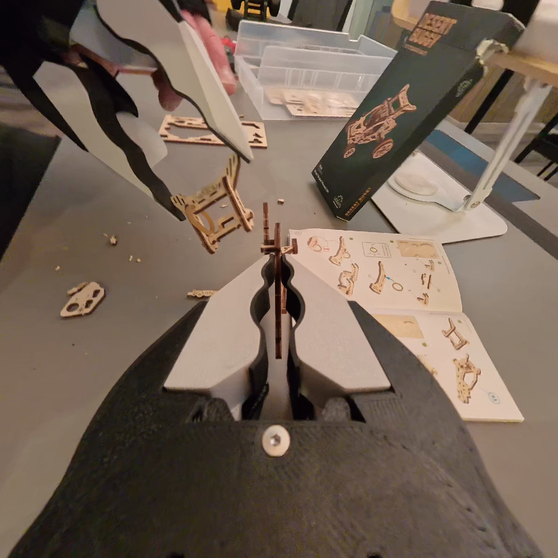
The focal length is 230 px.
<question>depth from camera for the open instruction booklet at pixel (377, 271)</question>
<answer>approx. 9 in</answer>
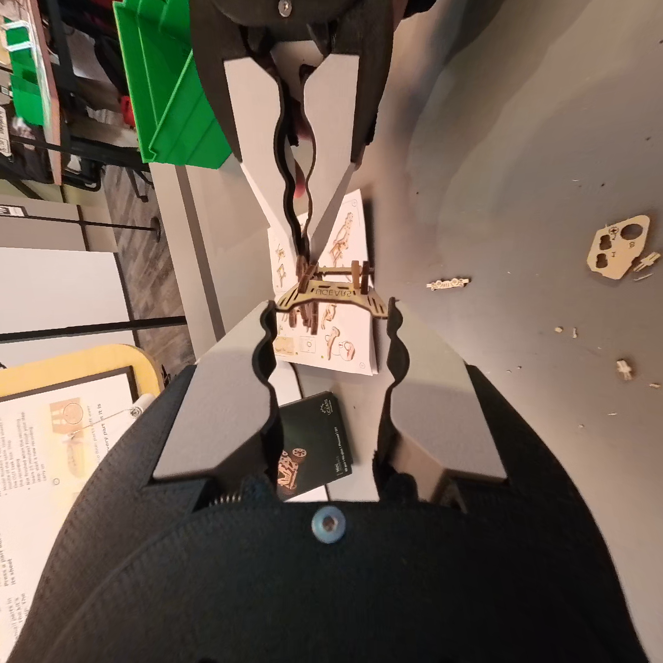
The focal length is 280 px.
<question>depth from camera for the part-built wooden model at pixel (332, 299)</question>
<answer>approx. 6 in</answer>
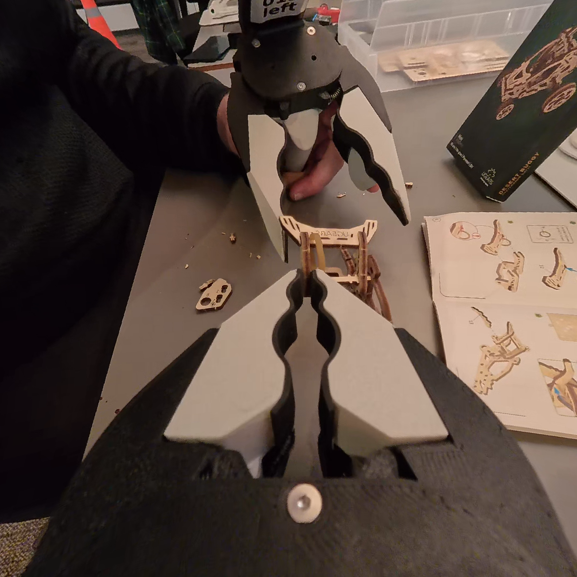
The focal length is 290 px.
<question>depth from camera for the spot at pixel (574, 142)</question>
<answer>approx. 12 in</answer>
